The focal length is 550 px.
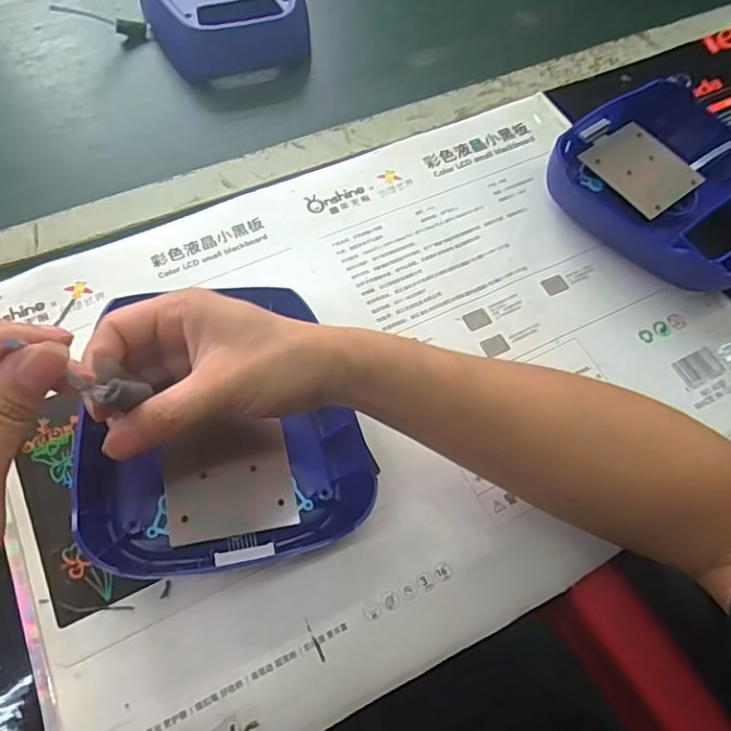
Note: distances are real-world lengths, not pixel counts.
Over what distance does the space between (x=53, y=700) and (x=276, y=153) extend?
1.410 feet

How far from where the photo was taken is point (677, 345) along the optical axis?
0.434 m

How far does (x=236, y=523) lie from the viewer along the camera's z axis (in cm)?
31.2

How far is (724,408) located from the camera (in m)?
0.412

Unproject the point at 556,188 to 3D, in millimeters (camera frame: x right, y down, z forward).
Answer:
(155, -146, 467)

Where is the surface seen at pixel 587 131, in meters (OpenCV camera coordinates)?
(0.188, -0.202, 0.489)

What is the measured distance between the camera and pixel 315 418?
0.374 metres

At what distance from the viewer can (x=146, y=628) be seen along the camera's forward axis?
0.310m

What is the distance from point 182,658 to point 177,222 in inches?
12.52

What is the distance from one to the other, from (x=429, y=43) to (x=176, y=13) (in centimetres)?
25.9

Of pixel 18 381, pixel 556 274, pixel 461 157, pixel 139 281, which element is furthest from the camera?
pixel 461 157

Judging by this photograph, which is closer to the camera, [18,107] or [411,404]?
[411,404]

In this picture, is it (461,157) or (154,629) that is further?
(461,157)

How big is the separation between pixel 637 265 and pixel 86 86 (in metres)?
0.524

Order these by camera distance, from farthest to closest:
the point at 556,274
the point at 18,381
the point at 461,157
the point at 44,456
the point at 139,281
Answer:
the point at 461,157
the point at 556,274
the point at 139,281
the point at 44,456
the point at 18,381

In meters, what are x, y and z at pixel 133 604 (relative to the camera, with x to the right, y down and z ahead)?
(-0.139, 0.142, 0.313)

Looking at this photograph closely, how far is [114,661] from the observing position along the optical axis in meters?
0.300

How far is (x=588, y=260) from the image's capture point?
45.9cm

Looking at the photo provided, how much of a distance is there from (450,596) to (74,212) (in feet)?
1.330

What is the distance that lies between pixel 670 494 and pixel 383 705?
1.007 feet

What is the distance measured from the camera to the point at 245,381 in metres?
0.264

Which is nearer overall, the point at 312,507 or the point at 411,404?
the point at 411,404

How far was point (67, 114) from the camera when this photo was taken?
1.598 feet
